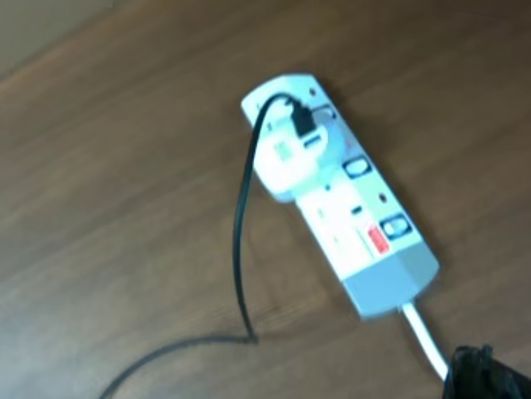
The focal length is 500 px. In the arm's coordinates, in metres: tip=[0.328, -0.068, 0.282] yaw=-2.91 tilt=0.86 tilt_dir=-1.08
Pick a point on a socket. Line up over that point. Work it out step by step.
Socket: pixel (357, 210)
Spot straight below the gripper: (325, 385)
Gap right in the picture ≈ 0.035 m
Gap up in the picture ≈ 0.121 m
Picture right, in the arm's axes = (cos(yaw), sin(yaw)) = (cos(-2.91), sin(-2.91)) = (-0.973, -0.230)
Picture up, in the arm's axes = (-sin(yaw), cos(yaw)) = (0.230, -0.973)
Move = gap right × picture right + gap up × picture up = 0.035 × (-0.973, -0.230) + 0.121 × (0.230, -0.973) = (-0.006, -0.126) m
Goal = tip + move = (0.328, -0.068) + (-0.006, -0.126) = (0.322, -0.194) m
Length of the move = √((-0.006)² + (-0.126)²) = 0.126 m
Lined up before moving (within 0.02 m)? 0.126 ≥ 0.02, so no
